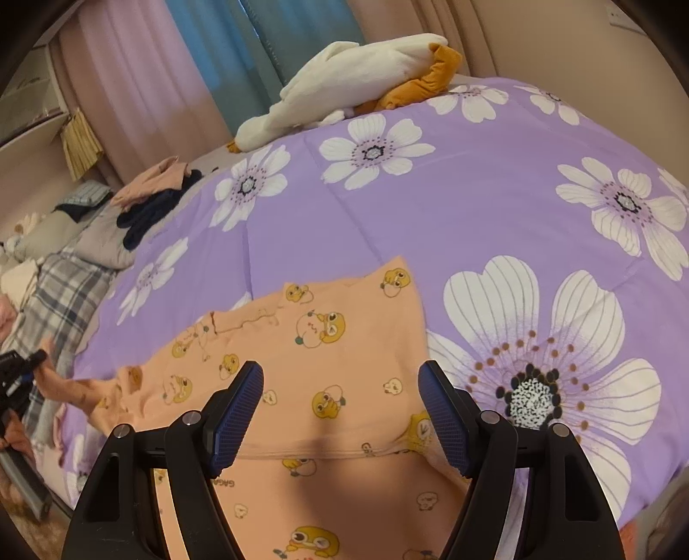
Question: What's the straight distance from the purple flowered quilt at column 495, row 207 over to the small orange garment at column 336, row 358? (in centimeters) Just the number.
Answer: 24.5

Question: At what distance from the camera does the small orange garment at column 336, row 358 appear? (in centimeters) Just the number.
Answer: 20.4

Question: Of the two, the surface at column 401, row 507 and the purple flowered quilt at column 495, row 207, which one is farther back?
Answer: purple flowered quilt at column 495, row 207

Question: how far away is the surface at column 403, row 333 from the camera in this shot
(in centimeters) Just the number.
Answer: 19.5

Question: the depth at the surface at column 267, row 269? (in centimeters) Just the number.
Answer: 33.2

